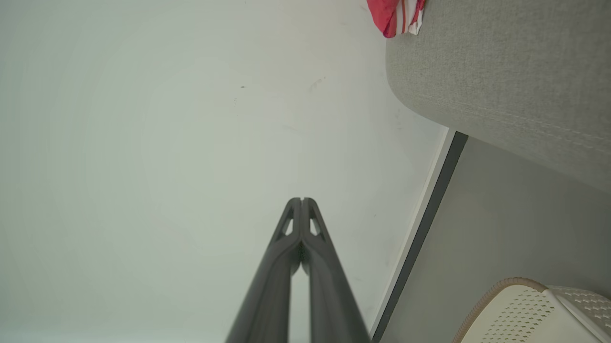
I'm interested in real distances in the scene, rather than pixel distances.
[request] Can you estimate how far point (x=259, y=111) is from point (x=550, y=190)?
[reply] Approximately 62.8 centimeters.
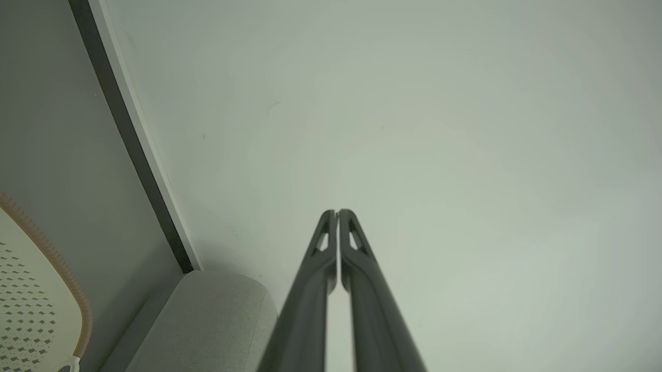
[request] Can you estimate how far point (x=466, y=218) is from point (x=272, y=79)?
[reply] Approximately 62.2 centimeters.
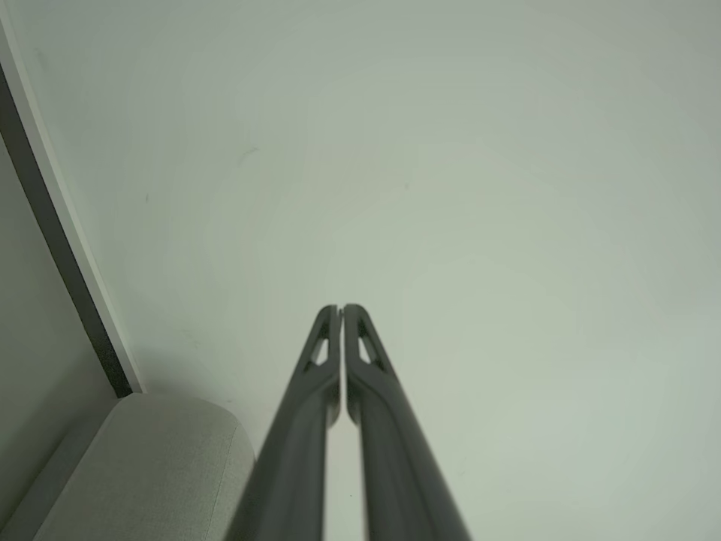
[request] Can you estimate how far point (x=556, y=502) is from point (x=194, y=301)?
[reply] Approximately 117.7 centimeters.
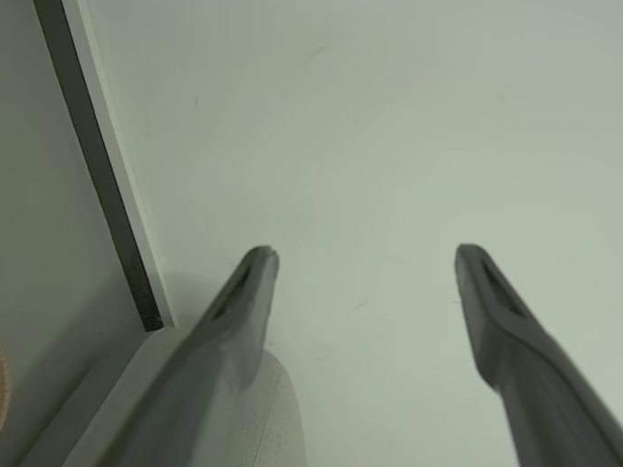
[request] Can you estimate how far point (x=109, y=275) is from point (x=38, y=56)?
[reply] Approximately 36.6 centimeters.
